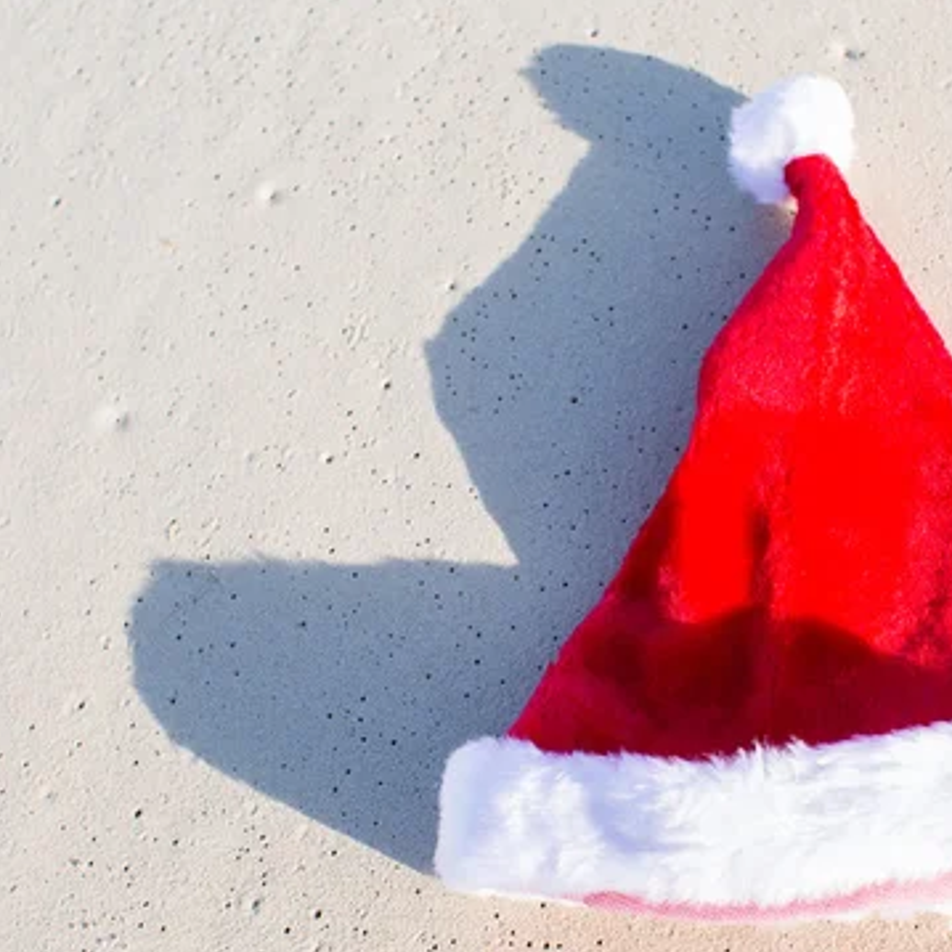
What's the depth to the white fur trim located at <826, 815>, in meters?
0.644 metres
check: width of the white pom pom < 0.02 metres? Yes or no?
no
What's the distance from my viewpoint to the white pom pom, in meters?
0.770 metres
